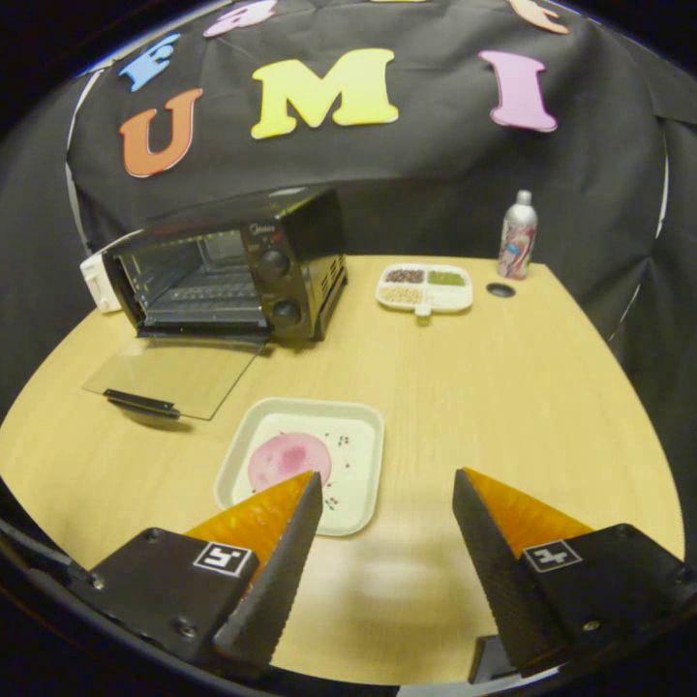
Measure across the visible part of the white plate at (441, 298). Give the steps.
True size ≈ 15.7 cm
Edges: (376, 289), (471, 289)
Apparent size = 471 - 376 = 95 px
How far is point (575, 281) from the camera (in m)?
0.695
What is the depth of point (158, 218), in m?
0.640
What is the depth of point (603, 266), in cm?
64.5
